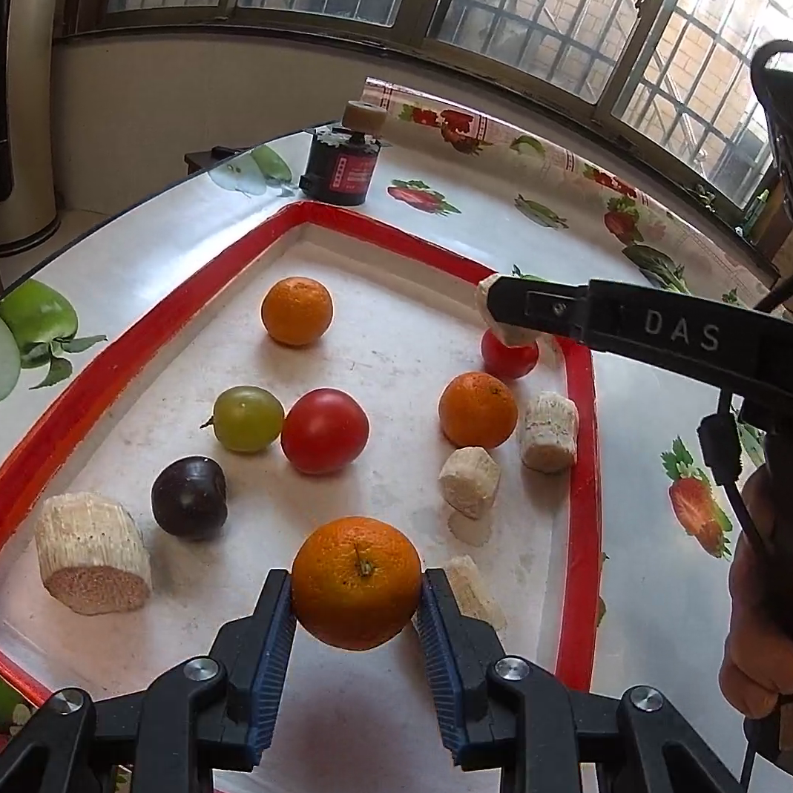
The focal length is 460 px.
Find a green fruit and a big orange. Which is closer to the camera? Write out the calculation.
Green fruit: at (248, 418), depth ≈ 16.6 cm
Big orange: at (354, 572), depth ≈ 10.8 cm
Depths: 10.8 < 16.6
Answer: big orange
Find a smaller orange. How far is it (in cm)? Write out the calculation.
Position in the image: (478, 411)
Edges: (438, 410), (517, 410)
Size in pixels = 517 − 438 = 79 px
Actual size ≈ 3.6 cm
Depth = focal length × actual size / size in pixels = 460 × 3.6 / 79 = 21.0 cm
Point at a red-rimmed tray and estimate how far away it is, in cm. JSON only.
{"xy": [383, 260], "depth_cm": 28.4}
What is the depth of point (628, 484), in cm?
23.3
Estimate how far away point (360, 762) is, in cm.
12.4
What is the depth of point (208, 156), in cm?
101.8
